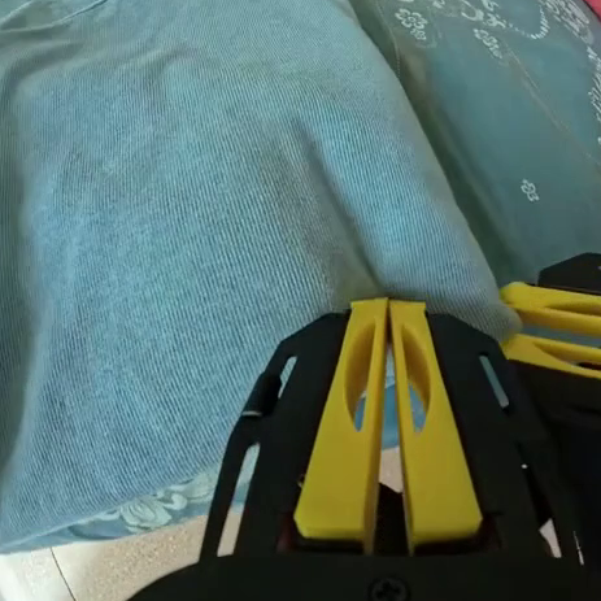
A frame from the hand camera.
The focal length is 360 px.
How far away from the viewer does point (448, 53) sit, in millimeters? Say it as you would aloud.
Four hundred three millimetres.
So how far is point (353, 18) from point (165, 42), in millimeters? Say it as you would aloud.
One hundred eighty-eight millimetres.
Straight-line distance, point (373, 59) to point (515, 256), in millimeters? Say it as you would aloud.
Two hundred forty-six millimetres.
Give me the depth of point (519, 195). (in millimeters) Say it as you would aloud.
Three hundred sixty-two millimetres.
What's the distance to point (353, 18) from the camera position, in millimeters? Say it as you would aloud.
Three hundred seven millimetres.
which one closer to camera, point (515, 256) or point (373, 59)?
Point (373, 59).
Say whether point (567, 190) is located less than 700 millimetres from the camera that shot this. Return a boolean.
True
